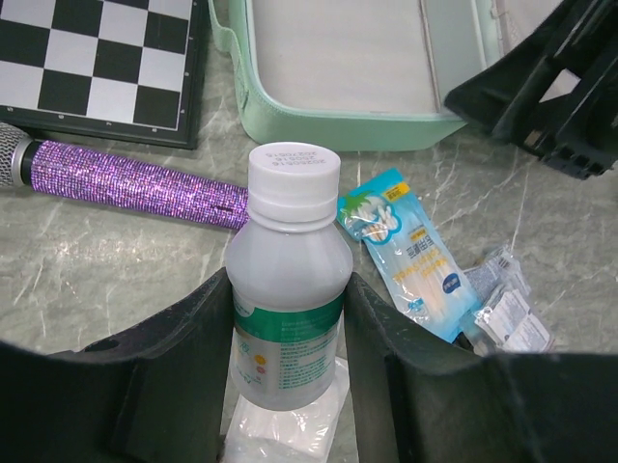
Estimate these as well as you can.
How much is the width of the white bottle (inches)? Around 1.6 inches, I'd say.
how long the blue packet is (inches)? 6.7 inches.
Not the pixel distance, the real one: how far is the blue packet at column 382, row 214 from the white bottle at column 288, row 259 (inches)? Approximately 10.5 inches.
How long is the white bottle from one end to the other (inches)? Maybe 3.9 inches.
